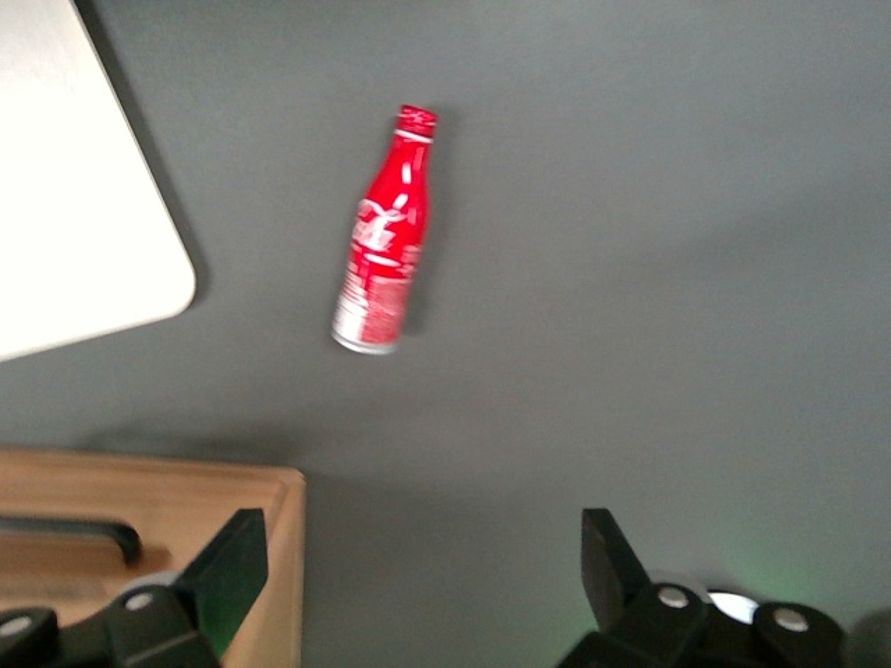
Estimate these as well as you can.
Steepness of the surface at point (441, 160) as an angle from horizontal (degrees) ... 0
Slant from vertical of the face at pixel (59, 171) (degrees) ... 89
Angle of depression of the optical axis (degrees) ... 68
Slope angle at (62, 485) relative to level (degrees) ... 89
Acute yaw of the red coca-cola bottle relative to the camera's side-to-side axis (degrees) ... 74
